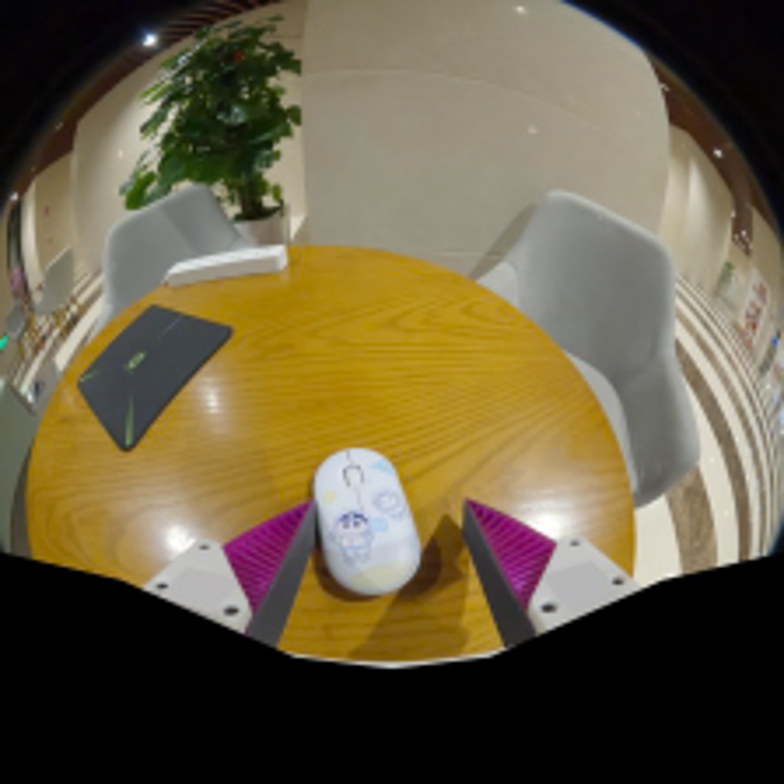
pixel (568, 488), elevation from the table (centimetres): 0.0
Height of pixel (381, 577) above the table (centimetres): 3.5
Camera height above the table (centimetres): 20.8
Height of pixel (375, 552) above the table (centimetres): 4.1
